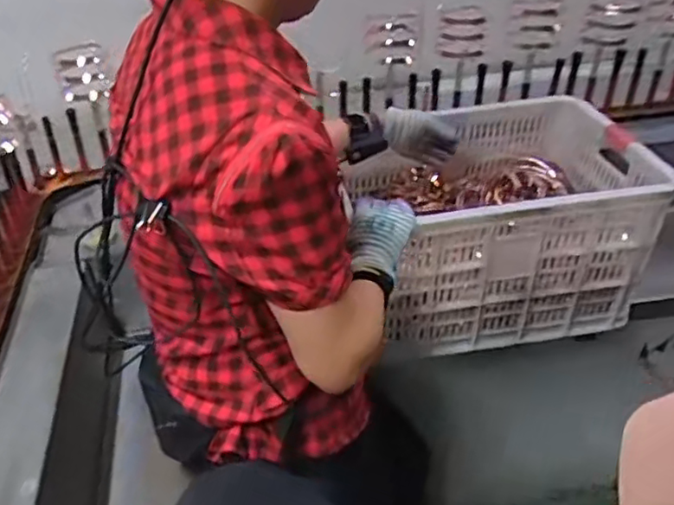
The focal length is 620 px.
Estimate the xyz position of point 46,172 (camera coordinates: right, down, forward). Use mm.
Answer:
(-556, -154, 1140)

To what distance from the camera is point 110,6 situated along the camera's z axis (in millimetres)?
1355

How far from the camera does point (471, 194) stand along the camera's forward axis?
1.03m

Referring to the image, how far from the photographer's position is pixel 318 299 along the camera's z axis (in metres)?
0.60

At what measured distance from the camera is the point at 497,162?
1.10 m

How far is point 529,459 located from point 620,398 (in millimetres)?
220

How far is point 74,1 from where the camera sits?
1.38 meters

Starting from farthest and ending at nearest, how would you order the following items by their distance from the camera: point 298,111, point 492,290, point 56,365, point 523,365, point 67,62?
point 523,365
point 67,62
point 492,290
point 56,365
point 298,111

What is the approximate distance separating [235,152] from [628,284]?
72.9 cm

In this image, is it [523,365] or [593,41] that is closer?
[593,41]

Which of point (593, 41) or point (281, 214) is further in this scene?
point (593, 41)

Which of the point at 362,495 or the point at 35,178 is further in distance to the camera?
the point at 362,495

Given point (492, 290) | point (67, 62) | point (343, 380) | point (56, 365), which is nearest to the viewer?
point (343, 380)

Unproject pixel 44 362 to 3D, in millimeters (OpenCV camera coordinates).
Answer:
(-388, 147, 790)

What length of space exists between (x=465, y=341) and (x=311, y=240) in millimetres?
545

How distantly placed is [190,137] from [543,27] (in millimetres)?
730

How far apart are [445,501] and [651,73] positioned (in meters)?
0.95

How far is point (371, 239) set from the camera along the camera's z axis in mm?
832

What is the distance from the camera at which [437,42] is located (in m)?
1.07

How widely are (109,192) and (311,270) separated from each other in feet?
0.81

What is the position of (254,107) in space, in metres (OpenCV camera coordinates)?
(-0.071, -0.126, 0.532)

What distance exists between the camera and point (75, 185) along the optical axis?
3.876 ft

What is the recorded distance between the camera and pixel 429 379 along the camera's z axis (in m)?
1.21
